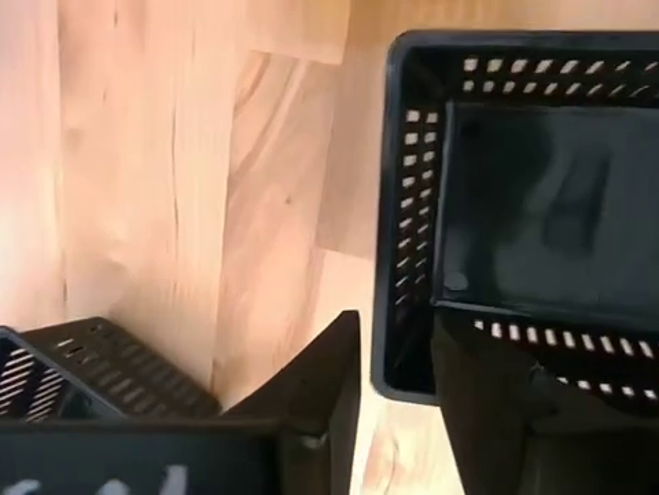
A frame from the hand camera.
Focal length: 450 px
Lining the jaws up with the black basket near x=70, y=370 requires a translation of 14 cm left and 6 cm down.
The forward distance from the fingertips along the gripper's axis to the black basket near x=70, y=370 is 7 cm.
